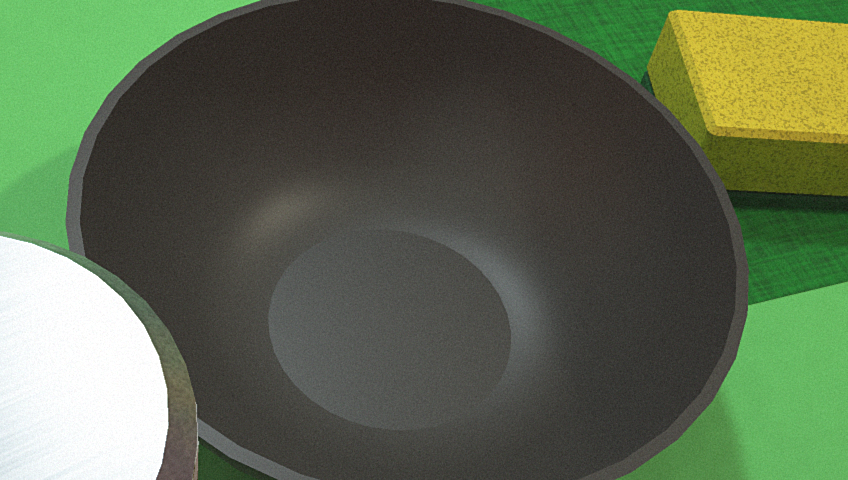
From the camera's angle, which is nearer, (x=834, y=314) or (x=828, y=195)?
(x=834, y=314)

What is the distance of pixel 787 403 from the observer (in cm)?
31.0

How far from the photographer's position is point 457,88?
1.065ft

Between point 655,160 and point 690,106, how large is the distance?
0.168 feet

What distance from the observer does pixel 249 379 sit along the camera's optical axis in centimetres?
28.0

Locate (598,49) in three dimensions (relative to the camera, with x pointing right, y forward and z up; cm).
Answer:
(6.2, 39.7, 6.8)

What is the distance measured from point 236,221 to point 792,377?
0.530ft

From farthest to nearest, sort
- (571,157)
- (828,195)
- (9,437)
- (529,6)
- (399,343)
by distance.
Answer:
(529,6)
(828,195)
(571,157)
(399,343)
(9,437)

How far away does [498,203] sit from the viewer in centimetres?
32.5

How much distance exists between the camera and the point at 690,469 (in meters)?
0.291

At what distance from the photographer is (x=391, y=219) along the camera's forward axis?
0.324 metres

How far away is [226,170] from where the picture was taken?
305 millimetres

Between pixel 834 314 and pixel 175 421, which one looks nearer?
pixel 175 421

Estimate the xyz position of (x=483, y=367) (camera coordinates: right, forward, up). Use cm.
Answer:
(1.6, 29.6, -3.4)

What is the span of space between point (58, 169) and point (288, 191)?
0.067 m

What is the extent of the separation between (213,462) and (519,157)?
12.3 cm

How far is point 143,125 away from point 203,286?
44 millimetres

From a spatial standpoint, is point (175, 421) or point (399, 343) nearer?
point (175, 421)

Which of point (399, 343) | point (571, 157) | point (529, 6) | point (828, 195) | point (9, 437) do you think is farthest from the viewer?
point (529, 6)

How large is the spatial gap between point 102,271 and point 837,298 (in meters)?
0.243

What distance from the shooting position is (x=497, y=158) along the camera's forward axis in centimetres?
32.6

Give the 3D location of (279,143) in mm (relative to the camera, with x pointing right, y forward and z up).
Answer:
(-41, 315, 27)

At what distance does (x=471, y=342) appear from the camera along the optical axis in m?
0.301
